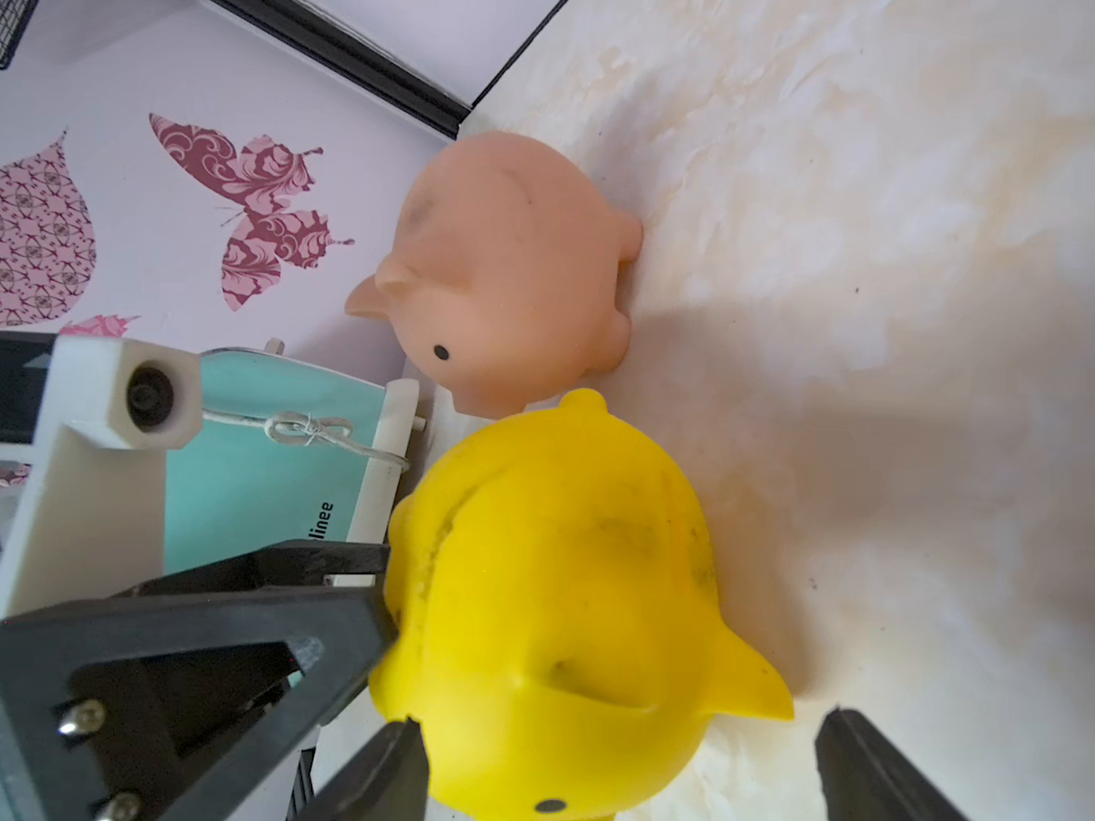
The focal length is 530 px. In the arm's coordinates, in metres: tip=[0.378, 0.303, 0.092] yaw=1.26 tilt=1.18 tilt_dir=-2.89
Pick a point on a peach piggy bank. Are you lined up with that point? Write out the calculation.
Peach piggy bank: at (517, 259)
Where the gripper would land if lowered straight down: (865, 739)
Error right in the picture ≈ -0.077 m
Error up in the picture ≈ 0.163 m
Picture right, in the arm's axes = (cos(yaw), sin(yaw)) = (cos(1.26), sin(1.26)) = (0.306, 0.952)
Picture up, in the arm's axes = (-sin(yaw), cos(yaw)) = (-0.952, 0.306)
Move = error right * picture right + error up * picture up = -0.077 * (0.306, 0.952) + 0.163 * (-0.952, 0.306) = (-0.179, -0.023) m
Goal = tip + move = (0.378, 0.303) + (-0.179, -0.023) = (0.199, 0.280) m
Distance to move = sqrt((-0.179)^2 + (-0.023)^2) = 0.180 m
Lined up (within 0.02 m)? 0.180 >= 0.02, so no
